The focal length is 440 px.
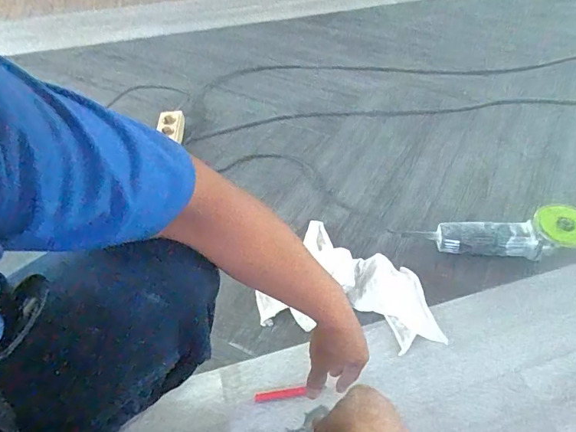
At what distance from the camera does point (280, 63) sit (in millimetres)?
1432

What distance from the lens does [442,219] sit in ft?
2.94

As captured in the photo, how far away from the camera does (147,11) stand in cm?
165.9

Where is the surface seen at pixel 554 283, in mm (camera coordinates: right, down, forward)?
(495, 125, 800)

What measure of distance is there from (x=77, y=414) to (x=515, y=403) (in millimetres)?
604

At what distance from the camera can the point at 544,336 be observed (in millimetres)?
730

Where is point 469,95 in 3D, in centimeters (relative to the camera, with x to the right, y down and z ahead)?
(54.6, -36.2, 130.5)

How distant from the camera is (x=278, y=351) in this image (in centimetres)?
74.3

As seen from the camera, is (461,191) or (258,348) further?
(461,191)

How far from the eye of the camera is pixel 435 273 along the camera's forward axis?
855mm

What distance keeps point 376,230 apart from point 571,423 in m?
0.45

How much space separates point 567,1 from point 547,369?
152.6 cm

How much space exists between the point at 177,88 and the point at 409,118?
666mm

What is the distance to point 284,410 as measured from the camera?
26.64 inches

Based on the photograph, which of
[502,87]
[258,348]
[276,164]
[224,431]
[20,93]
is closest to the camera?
[20,93]

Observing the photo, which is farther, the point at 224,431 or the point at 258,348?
the point at 258,348

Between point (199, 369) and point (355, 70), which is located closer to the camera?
point (199, 369)

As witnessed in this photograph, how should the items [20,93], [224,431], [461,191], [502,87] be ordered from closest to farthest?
[20,93], [224,431], [461,191], [502,87]

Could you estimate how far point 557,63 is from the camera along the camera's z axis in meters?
1.35

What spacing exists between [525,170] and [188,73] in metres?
0.99

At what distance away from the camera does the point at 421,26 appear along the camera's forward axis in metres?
1.54

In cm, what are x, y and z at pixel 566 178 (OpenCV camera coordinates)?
(66.6, -8.9, 102.7)

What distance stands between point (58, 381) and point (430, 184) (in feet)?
2.80
